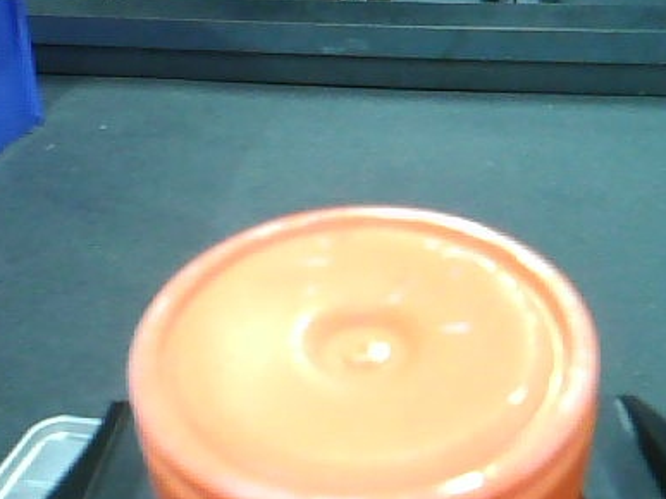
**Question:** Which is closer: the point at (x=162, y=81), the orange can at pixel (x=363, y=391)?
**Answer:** The orange can at pixel (x=363, y=391)

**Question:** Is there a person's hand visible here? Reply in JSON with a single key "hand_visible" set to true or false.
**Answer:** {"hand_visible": false}

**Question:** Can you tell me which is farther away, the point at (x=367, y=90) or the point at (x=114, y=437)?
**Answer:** The point at (x=367, y=90)

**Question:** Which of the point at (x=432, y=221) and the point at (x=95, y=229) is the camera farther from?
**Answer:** The point at (x=95, y=229)

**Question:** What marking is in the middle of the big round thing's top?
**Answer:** A small circular dimple

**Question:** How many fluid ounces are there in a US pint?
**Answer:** 16 fluid ounces

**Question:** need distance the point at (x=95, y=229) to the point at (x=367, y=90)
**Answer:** Approx. 42.9 centimetres

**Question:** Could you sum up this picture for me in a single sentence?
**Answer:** A shiny, round orange object with a raised rim is seen up close above a dark grey surface, with a bit of something blue at the upper left and the corner of a pale, clear-looking item at the lower left.

